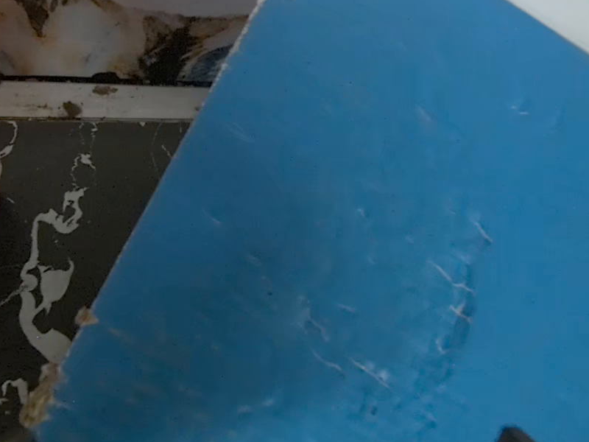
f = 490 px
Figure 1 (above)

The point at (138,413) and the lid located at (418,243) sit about 9.0cm from each other.
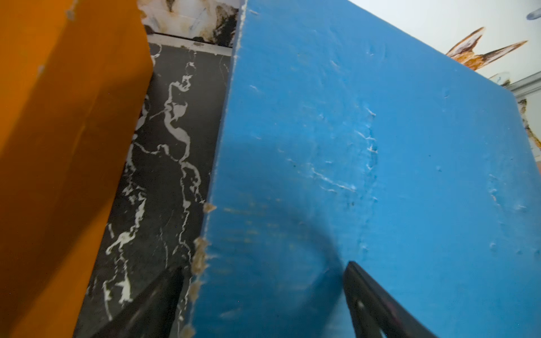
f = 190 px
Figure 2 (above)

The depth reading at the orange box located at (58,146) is 9.3cm.
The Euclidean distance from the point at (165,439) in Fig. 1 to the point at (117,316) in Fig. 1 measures 3.0cm.
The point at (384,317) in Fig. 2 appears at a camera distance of 6.5cm.
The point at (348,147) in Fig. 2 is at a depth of 11.7cm.
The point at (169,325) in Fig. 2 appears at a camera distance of 8.3cm.
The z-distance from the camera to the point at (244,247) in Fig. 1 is 13.6cm.
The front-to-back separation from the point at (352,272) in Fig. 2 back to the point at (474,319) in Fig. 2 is 3.5cm.
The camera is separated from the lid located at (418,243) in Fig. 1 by 15.4cm.
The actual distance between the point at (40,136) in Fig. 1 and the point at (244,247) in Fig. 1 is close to 16.3cm.
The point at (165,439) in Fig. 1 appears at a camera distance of 12.1cm.
